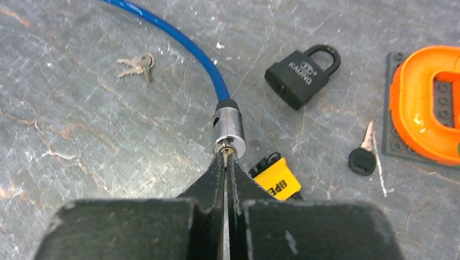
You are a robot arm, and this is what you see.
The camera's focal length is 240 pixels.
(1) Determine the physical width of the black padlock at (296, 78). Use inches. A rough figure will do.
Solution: Looks like 2 inches.
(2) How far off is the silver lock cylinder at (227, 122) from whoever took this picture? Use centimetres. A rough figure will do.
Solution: 15 centimetres from the camera.
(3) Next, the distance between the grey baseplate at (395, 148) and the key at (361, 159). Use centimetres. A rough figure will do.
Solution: It comes to 3 centimetres.
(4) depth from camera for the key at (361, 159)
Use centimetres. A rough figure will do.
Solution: Roughly 24 centimetres.
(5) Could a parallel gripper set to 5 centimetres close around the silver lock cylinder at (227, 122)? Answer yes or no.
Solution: Yes.
